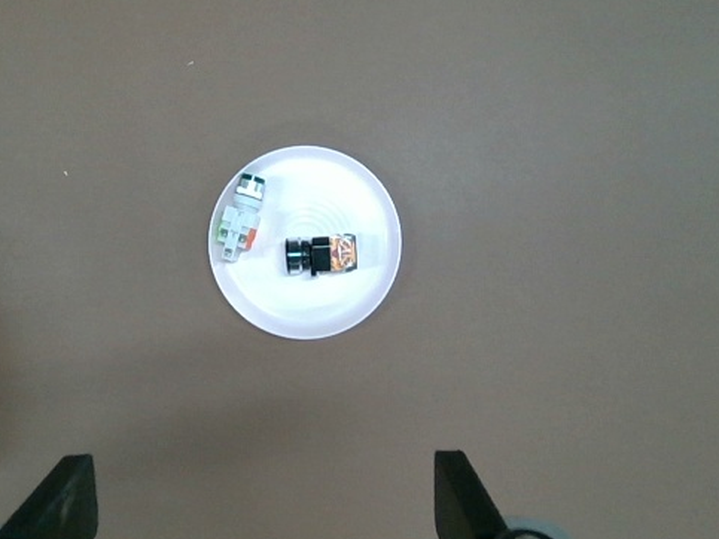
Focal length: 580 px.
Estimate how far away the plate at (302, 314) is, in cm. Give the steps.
Actual size ≈ 18.3 cm
Opposite edges: (305, 146), (305, 338)
Size in the image = 338 − 146 = 192 px
Distance = focal length × actual size ÷ size in the image = 580 × 18.3 ÷ 192 = 55.3 cm
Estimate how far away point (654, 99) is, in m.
0.54
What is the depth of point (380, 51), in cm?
55.7
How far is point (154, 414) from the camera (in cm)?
57.6
